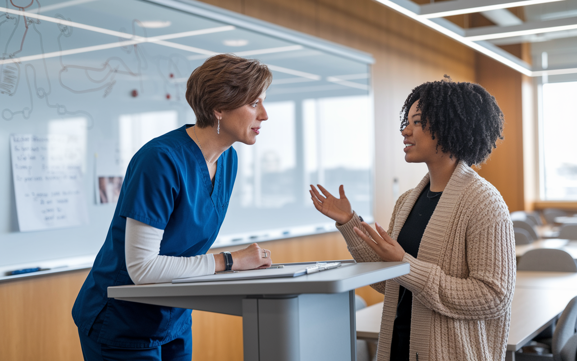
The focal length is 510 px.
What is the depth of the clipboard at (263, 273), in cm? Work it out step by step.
Opposite edges: (171, 281), (354, 260)
Actual size parallel to the image plane ≈ 38.8 cm
Size in pixels = √((354 − 171)² + (281 − 260)²) = 184 px
Distance from the camera = focal length × actual size ÷ size in pixels = 510 × 38.8 ÷ 184 = 107.5 cm
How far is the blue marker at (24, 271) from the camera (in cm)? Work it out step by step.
Opposite edges: (6, 274), (48, 268)
Actual size parallel to the image plane ≈ 19.6 cm
Size in pixels = √((48 − 6)² + (274 − 268)²) = 42 px
Distance from the camera = focal length × actual size ÷ size in pixels = 510 × 19.6 ÷ 42 = 238.0 cm
